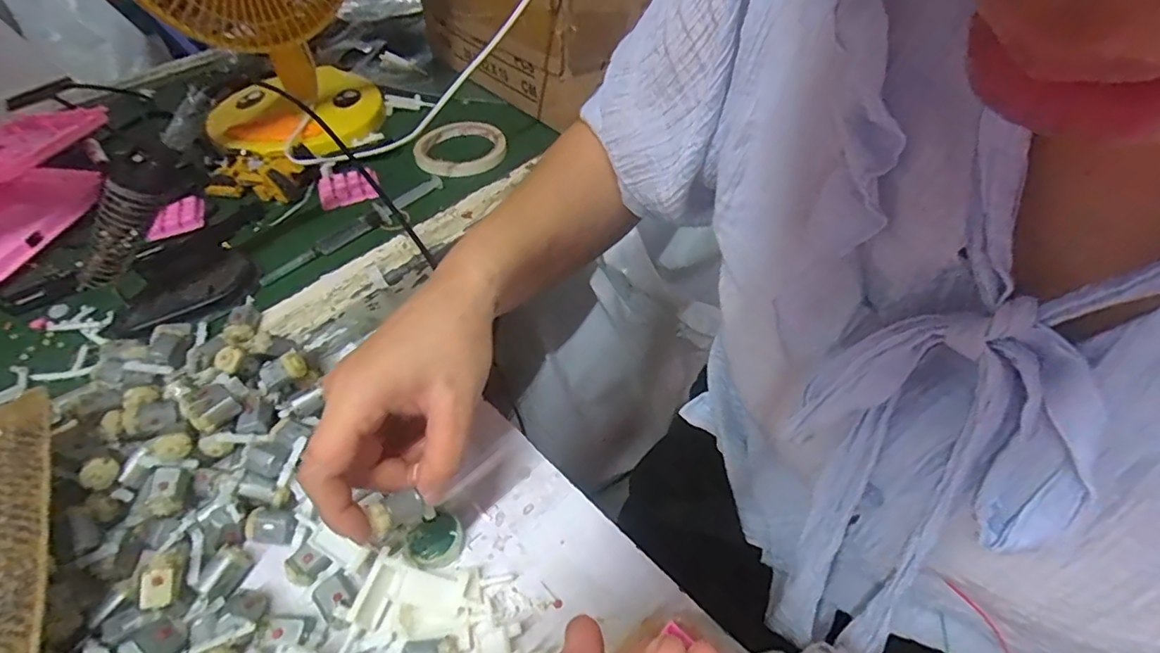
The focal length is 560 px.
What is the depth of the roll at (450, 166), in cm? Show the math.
Endpoints: (413, 154), (507, 145)
True size ≈ 10.5 cm
Size in pixels = √((507 − 413)² + (154 − 145)²) = 94 px
Distance from the camera = focal length × true size / size in pixels = 560 × 10.5 / 94 = 62.6 cm
